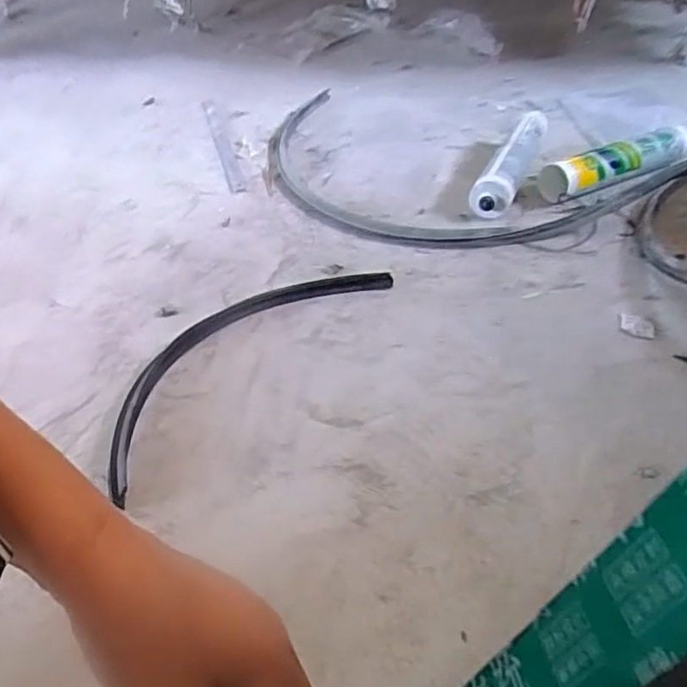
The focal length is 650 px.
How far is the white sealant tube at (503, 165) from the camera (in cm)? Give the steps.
Endpoints: (541, 112), (478, 218)
Actual size ≈ 16.4 cm
Size in pixels = √((541 − 478)² + (218 − 112)²) = 123 px
Depth = focal length × actual size / size in pixels = 650 × 16.4 / 123 = 86.7 cm
